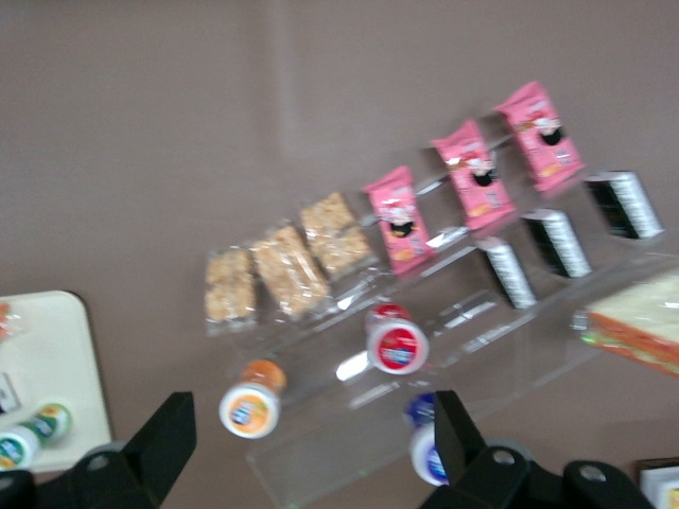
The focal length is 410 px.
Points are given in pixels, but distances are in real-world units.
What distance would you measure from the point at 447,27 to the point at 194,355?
571 mm

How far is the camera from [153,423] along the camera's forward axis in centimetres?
11.6

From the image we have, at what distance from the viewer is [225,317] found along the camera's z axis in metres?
0.524

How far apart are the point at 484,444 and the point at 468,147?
44.3 cm

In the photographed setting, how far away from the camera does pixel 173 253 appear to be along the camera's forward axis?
0.573 metres

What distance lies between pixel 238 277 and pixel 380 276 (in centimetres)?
19.1

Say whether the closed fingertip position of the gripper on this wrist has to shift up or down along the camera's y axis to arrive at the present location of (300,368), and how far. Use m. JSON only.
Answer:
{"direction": "down", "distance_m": 0.110}

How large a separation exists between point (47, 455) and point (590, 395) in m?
0.814

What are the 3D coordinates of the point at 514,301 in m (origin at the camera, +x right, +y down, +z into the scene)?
(0.182, 0.050, 0.436)

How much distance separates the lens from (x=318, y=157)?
55.5cm

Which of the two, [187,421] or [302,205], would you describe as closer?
[187,421]

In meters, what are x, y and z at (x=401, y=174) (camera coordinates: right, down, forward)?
(0.071, -0.100, 0.508)

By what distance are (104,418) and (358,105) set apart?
1.913 feet

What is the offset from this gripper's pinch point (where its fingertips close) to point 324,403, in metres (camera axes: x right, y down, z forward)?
(-0.020, 0.163, 0.440)

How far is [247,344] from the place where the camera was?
0.587m

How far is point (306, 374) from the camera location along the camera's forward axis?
1.934ft

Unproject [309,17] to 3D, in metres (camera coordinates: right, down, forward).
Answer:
(-0.046, -0.313, 0.534)

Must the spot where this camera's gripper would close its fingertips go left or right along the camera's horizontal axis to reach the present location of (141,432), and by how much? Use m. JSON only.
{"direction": "left", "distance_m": 0.046}

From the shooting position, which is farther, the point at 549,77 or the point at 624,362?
the point at 624,362

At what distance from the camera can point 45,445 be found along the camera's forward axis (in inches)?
22.21

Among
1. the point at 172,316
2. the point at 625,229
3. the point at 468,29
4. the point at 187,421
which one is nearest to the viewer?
the point at 187,421

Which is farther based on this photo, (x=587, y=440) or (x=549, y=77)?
(x=587, y=440)

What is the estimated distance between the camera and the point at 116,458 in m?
0.098

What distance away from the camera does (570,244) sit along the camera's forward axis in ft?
1.395

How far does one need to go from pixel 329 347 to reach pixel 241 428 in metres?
0.190

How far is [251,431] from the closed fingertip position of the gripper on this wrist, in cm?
30.8

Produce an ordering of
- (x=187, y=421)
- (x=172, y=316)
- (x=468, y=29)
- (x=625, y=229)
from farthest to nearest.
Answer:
(x=172, y=316)
(x=468, y=29)
(x=625, y=229)
(x=187, y=421)
